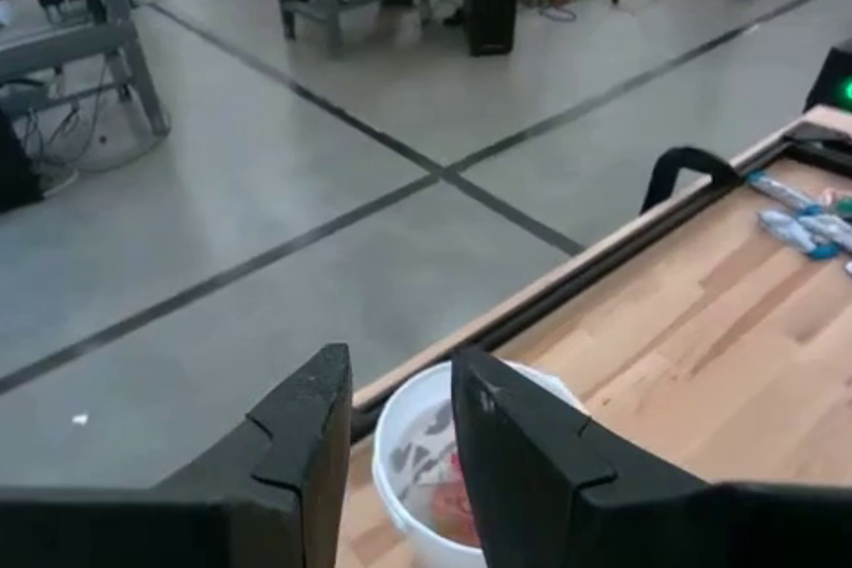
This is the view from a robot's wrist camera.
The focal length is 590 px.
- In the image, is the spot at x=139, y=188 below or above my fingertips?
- Above.
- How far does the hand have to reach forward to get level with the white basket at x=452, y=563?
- 0.178 metres.
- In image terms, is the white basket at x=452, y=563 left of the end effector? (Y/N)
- N.
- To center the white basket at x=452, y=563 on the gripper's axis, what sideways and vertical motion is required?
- Right by 0.050 metres and down by 0.234 metres.
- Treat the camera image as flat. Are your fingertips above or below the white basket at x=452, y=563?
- Above.
